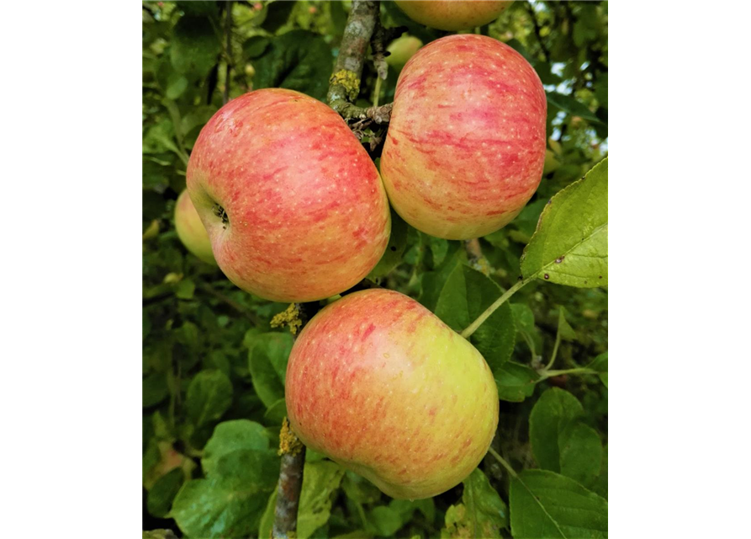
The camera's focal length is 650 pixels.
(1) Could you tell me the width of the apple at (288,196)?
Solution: 0.072 metres
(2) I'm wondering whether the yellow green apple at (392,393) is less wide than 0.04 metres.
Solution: No
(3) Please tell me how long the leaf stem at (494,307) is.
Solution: 0.036 metres
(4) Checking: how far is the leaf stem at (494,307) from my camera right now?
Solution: 0.247 metres
